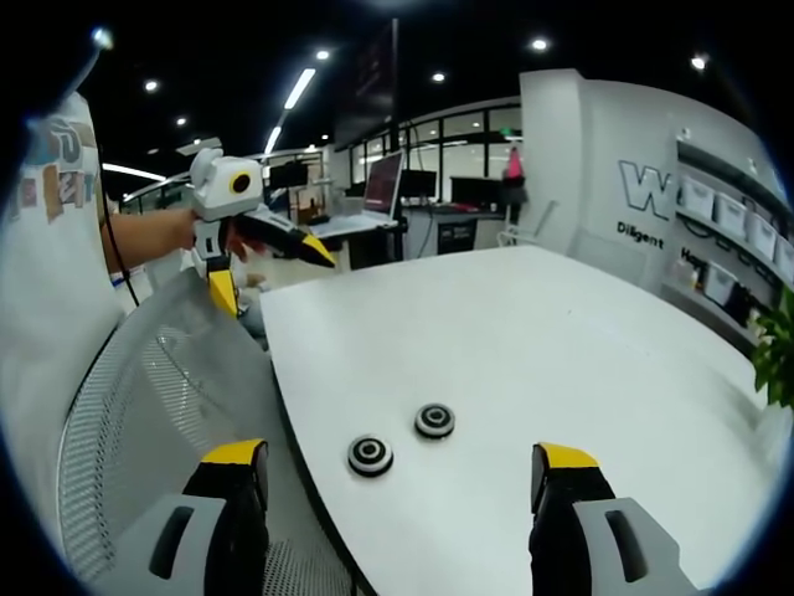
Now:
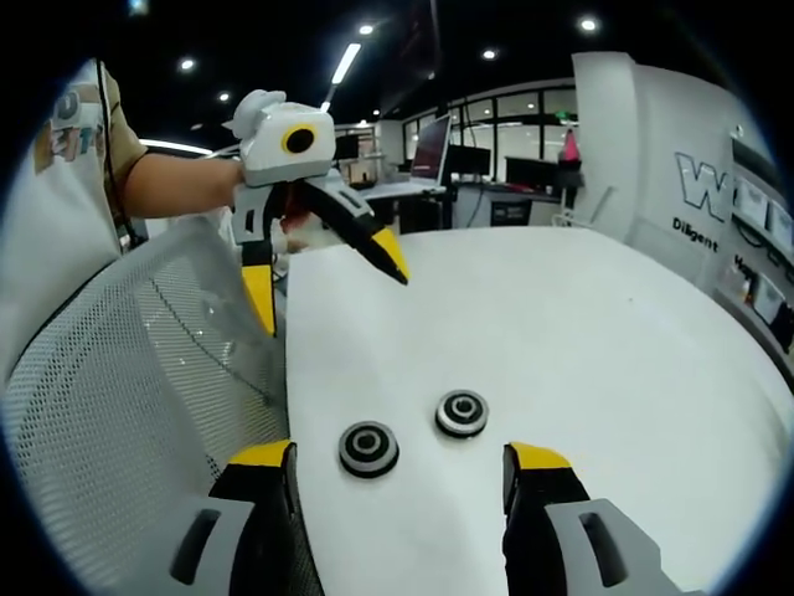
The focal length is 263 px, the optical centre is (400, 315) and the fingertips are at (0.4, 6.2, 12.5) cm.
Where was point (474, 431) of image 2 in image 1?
[446, 432]
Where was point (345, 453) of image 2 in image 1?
[353, 458]
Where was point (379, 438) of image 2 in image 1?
[378, 446]
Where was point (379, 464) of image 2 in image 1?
[380, 465]
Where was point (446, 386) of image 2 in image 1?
[418, 400]
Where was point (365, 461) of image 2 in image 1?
[369, 463]
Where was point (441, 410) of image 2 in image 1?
[419, 419]
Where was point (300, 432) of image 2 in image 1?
[308, 444]
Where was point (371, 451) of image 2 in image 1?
[373, 456]
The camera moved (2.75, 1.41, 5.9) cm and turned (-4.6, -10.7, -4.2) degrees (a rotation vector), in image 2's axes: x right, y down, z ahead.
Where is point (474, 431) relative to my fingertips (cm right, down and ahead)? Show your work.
Same point in image 1: (446, 432)
Lens distortion: too large to triangulate
Depth ≈ 17.9 cm
Right of the camera ≈ 5.6 cm
Down from the camera ≈ 8.7 cm
Offset = (right, down, depth) - fingertips = (5.6, 8.7, 17.9) - (0.4, 6.2, 12.5) = (5.2, 2.5, 5.4) cm
Is that point where the fingertips would close? no
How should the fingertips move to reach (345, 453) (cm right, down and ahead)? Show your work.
Same point in image 1: (353, 458)
Lens distortion: significant, but it mostly cancels in the depth
Corrected for the turn = (353, 458) rotated by (4.6, 10.7, 4.2) degrees = (394, 428)
Parallax in x = 394 - 345 = 49 px
Pixels from centre = 394 - 400 = -6 px
Depth = (focal length * move right - pixels from centre * move ahead) / parallax = (263 * 2.75 - (-6) * 5.9) / 49 = (723.25 - (-35.4)) / 49 = 758.65 / 49 = 15.5 cm
Right of the camera ≈ -3.6 cm
Down from the camera ≈ 9.2 cm
Offset = (right, down, depth) - fingertips = (-3.6, 9.2, 15.5) - (0.4, 6.2, 12.5) = (-4.0, 3.0, 3.0) cm
Is that point where the fingertips would close? no
